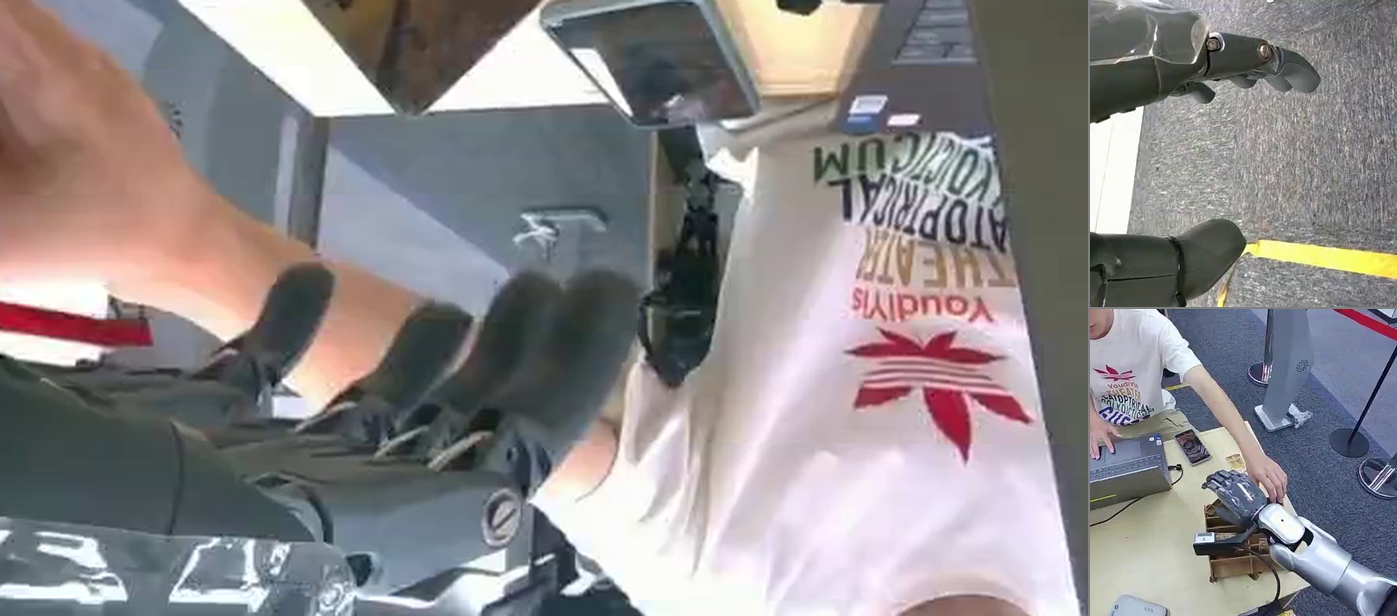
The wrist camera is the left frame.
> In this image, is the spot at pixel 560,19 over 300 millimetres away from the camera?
Yes
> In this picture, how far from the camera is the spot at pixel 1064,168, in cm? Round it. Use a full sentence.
The depth of the spot at pixel 1064,168 is 23 centimetres.
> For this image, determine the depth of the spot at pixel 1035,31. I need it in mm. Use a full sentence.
From the lens, the spot at pixel 1035,31 is about 251 millimetres away.
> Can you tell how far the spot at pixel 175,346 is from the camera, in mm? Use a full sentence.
The spot at pixel 175,346 sits 1171 millimetres from the camera.
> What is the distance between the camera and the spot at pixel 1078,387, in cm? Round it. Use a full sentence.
From the viewpoint of this photo, the spot at pixel 1078,387 is 20 centimetres away.
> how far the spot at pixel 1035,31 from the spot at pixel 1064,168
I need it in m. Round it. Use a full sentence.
The 3D distance between the spot at pixel 1035,31 and the spot at pixel 1064,168 comes to 0.05 metres.
